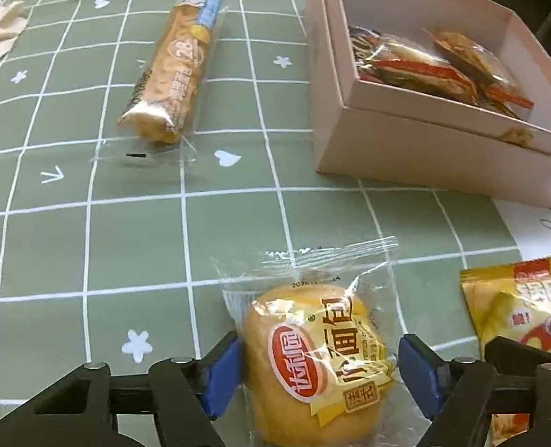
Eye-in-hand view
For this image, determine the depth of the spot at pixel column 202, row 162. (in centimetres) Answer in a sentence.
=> The range from the camera to the spot at pixel column 202, row 162 is 21.8 cm.
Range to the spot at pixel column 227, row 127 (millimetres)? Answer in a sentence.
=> The spot at pixel column 227, row 127 sits 234 mm from the camera.
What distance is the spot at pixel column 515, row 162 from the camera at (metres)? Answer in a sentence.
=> The spot at pixel column 515, row 162 is at a depth of 0.213 m.
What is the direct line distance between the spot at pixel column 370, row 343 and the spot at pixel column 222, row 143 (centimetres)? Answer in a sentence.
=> Going straight from the spot at pixel column 370, row 343 to the spot at pixel column 222, row 143 covers 14.4 cm.
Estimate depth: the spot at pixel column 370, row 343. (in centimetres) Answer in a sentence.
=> From where the picture was taken, the spot at pixel column 370, row 343 is about 13.4 cm away.
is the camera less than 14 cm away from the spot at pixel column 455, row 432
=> Yep.
